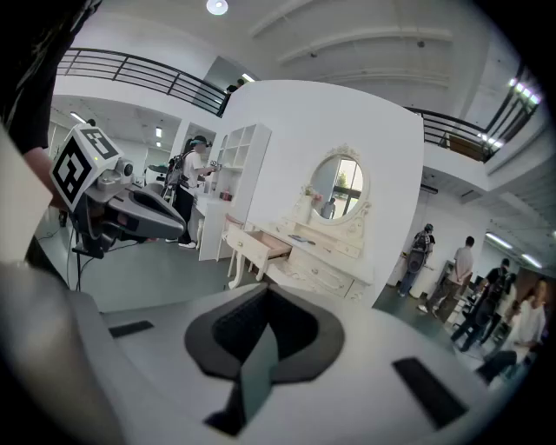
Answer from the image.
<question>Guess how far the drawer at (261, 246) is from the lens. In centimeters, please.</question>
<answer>70.0 cm</answer>
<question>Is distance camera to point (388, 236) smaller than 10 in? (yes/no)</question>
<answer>no</answer>
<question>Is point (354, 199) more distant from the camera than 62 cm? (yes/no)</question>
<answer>yes</answer>
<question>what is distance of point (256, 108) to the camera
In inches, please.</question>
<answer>74.1 in</answer>
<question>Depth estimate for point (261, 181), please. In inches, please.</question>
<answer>65.9 in</answer>
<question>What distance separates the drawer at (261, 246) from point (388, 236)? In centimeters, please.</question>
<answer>90.7 cm</answer>
